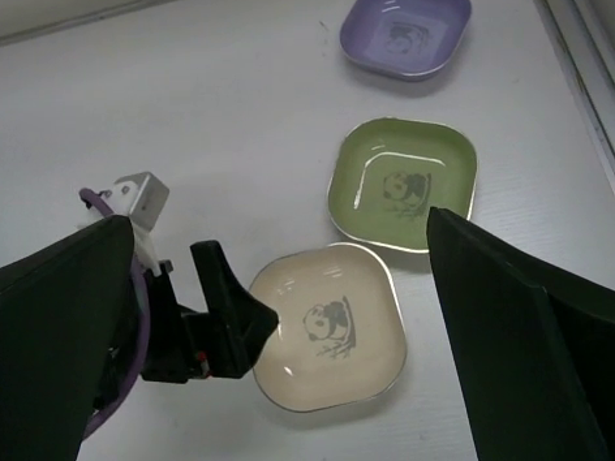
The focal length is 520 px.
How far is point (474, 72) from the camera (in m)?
0.60
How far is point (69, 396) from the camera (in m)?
0.11
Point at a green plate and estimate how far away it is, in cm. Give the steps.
Pixel: (400, 168)
Opposite edges: (335, 170), (472, 197)
Apparent size = √((472 - 335)² + (197 - 170)²) = 140 px
True size ≈ 14.6 cm
Distance from the camera = focal length · true size / apparent size = 520 · 14.6 / 140 = 54.2 cm
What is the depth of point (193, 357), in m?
0.37
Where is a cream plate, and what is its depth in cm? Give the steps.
Pixel: (336, 350)
Opposite edges: (307, 251), (340, 404)
Apparent size = √((340 - 307)² + (404 - 251)²) = 157 px
True size ≈ 14.6 cm
Distance from the camera = focal length · true size / apparent size = 520 · 14.6 / 157 = 48.4 cm
